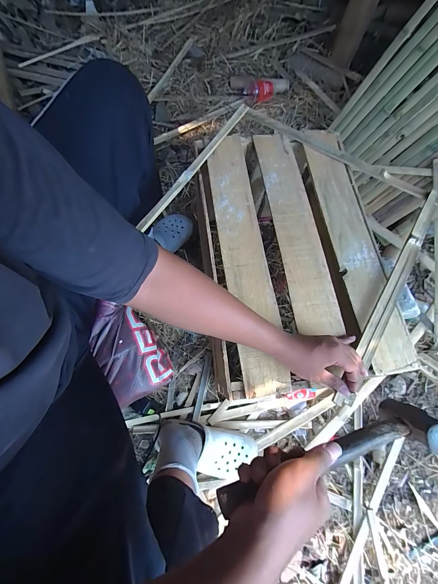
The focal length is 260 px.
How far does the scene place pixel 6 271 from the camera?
23.5 cm

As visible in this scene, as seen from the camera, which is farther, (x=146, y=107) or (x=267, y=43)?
(x=267, y=43)

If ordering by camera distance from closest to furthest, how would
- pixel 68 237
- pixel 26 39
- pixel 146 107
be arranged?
pixel 68 237 < pixel 146 107 < pixel 26 39

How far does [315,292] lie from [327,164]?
327 millimetres

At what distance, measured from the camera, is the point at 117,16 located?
1.105 meters

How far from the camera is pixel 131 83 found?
444mm

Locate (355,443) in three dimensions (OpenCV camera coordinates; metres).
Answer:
(0.160, 0.178, 0.305)

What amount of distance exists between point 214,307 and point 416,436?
285 millimetres

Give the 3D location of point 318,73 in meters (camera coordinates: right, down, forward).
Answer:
(0.408, -0.894, 1.063)

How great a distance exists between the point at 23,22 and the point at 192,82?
2.319 ft

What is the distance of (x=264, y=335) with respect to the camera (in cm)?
40.0

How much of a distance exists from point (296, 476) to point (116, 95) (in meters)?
0.607

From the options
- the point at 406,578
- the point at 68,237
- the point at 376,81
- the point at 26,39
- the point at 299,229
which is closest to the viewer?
the point at 68,237

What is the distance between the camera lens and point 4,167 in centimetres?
20.2

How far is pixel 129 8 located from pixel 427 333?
1.760 metres

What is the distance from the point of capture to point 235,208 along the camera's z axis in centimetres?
56.9

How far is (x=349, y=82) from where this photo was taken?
100.9 centimetres

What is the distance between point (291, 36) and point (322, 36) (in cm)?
11.9

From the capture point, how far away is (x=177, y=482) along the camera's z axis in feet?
1.558

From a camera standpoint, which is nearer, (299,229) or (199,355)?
(299,229)

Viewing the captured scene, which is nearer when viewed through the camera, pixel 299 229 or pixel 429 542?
pixel 299 229

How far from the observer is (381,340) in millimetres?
492

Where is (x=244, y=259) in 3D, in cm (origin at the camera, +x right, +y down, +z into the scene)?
(5.3, -6.6, 53.4)
